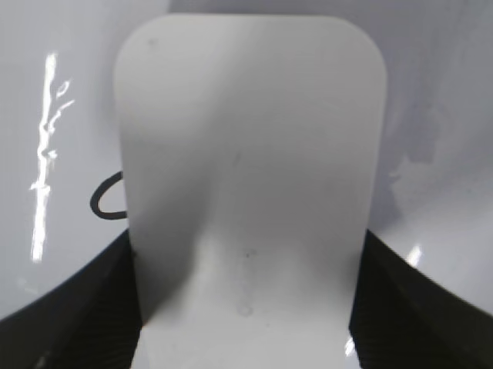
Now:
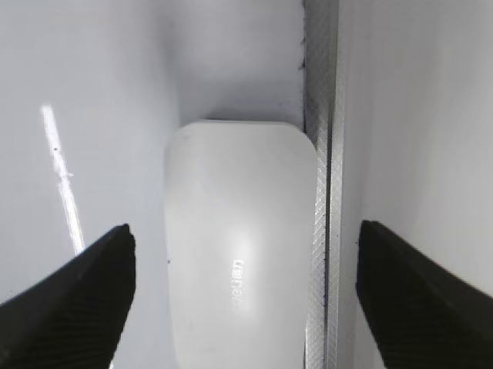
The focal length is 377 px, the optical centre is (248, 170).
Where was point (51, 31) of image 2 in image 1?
out of view
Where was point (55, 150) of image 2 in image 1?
out of view
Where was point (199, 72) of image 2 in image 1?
out of view
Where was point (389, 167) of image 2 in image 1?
out of view
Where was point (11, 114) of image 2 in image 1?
out of view
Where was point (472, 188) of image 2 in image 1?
out of view
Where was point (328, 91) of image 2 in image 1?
out of view
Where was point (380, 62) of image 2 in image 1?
out of view
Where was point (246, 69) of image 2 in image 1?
out of view
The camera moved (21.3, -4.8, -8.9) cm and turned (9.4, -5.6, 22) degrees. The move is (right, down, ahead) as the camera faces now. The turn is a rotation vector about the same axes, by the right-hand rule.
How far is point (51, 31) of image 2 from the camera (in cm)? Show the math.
Match in image 1: out of view, so can't triangulate
Depth by eye: about 16.7 cm
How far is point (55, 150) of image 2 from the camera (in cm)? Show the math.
Match in image 1: out of view, so can't triangulate
Depth by eye: about 18.8 cm
